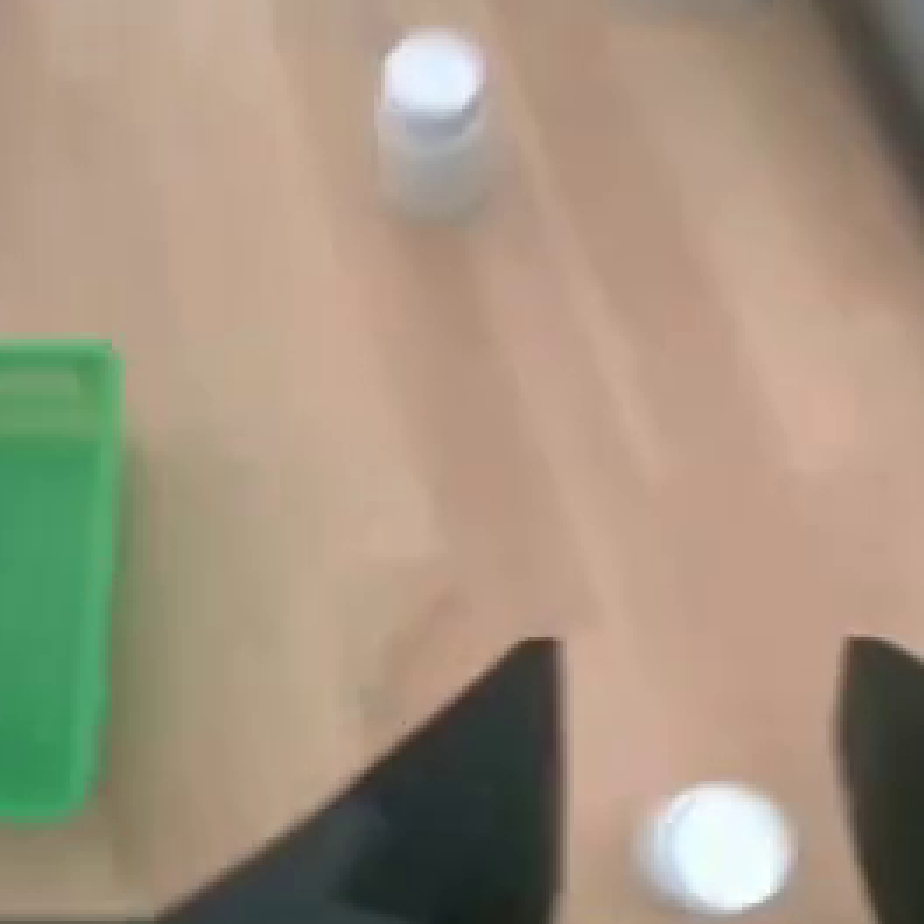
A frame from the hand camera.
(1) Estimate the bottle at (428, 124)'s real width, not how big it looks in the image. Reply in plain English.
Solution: 1.6 inches, roughly.
